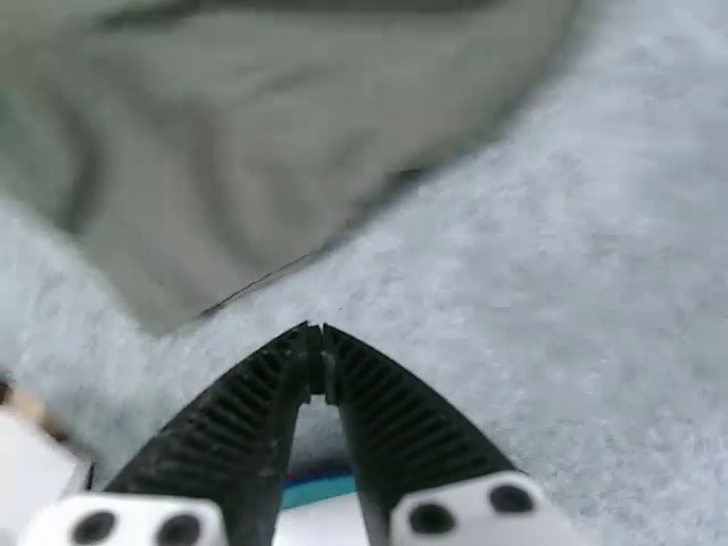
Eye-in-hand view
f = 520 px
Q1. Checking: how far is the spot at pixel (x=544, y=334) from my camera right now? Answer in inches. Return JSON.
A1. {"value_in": 9.0}

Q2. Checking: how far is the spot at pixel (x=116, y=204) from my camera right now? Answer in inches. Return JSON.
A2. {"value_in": 8.2}

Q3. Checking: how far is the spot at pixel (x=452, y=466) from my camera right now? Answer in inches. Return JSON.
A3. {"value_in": 3.4}

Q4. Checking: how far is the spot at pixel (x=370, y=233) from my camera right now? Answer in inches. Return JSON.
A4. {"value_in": 8.3}

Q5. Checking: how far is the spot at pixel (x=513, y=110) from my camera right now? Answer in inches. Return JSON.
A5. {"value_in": 7.6}

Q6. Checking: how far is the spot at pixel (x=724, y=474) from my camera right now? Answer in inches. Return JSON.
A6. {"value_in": 10.5}

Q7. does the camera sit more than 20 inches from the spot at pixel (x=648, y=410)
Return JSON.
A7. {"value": false}

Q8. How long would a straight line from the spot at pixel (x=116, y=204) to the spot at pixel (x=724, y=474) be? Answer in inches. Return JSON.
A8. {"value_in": 12.7}

